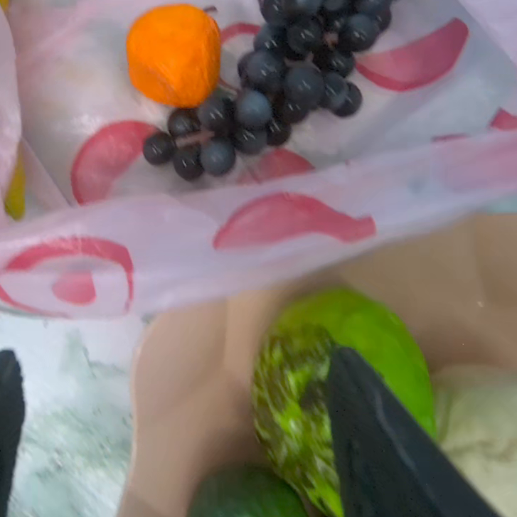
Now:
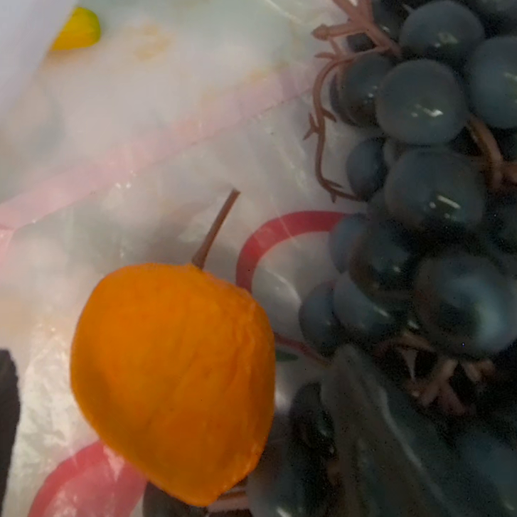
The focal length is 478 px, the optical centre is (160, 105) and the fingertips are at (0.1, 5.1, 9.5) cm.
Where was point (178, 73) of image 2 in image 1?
out of view
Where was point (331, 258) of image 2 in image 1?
[253, 45]
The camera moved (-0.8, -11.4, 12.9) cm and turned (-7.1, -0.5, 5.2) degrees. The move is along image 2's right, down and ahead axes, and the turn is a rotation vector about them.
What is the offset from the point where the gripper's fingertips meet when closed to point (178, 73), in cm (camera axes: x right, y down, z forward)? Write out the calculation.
Match in image 1: out of view, so can't triangulate
Estimated depth ≈ 15.9 cm
Right of the camera = (x - centre x) × depth / focal length = (178 - 160) × 15.9 / 478 = 0.6 cm
Down from the camera = (y - centre y) × depth / focal length = (73 - 105) × 15.9 / 478 = -1.1 cm
Offset = (right, down, depth) - fingertips = (0.6, -1.1, 15.9) - (0.1, 5.1, 9.5) = (0.5, -6.2, 6.4) cm
Between the fingers? no
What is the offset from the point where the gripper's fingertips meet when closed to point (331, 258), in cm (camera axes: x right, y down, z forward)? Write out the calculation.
Match in image 1: (253, 45)
Lens distortion: small
Without the rotation = (253, 45) rotated by (7.1, 0.5, -5.2) degrees = (251, -25)
Disparity in y = -25 - 258 = -283 px
Pixels from centre = -25 - 105 = -130 px
Depth = (focal length × move down - pixels from centre × move ahead) / disparity = (478 × (-11.4) - (-130) × 12.9) / (-283) = (-5449.2 - (-1677)) / (-283) = -3772.2 / (-283) = 13.3 cm
Right of the camera ≈ 4.8 cm
Down from the camera ≈ 4.0 cm
Offset = (right, down, depth) - fingertips = (4.8, 4.0, 13.3) - (0.1, 5.1, 9.5) = (4.7, -1.1, 3.8) cm
Between the fingers? no
